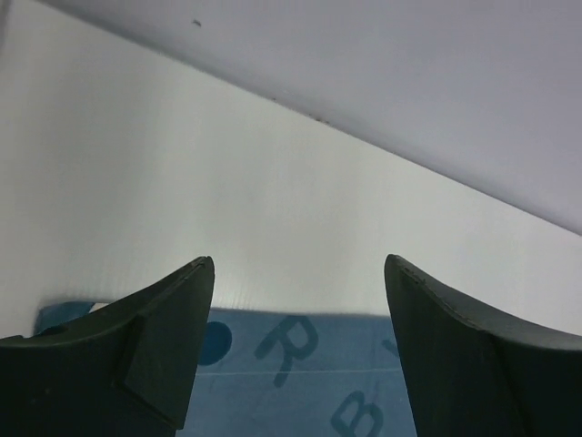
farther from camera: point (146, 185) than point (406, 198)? no
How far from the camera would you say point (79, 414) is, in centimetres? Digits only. 6.4
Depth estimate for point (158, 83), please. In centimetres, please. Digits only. 25.6
